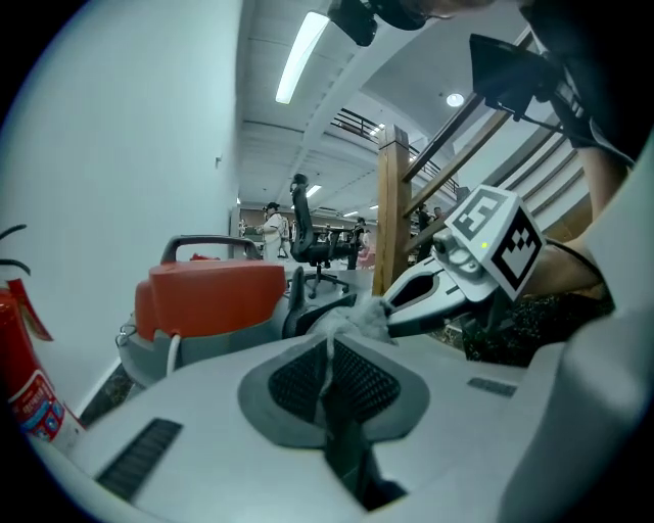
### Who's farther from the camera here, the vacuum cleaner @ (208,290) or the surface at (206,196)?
surface at (206,196)

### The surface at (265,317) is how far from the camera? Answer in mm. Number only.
145

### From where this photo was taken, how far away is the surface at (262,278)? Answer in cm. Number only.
14.8

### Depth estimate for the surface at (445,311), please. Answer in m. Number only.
0.115

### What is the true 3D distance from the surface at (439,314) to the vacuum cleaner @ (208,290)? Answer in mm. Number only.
202

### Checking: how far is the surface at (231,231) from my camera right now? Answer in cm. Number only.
207.6

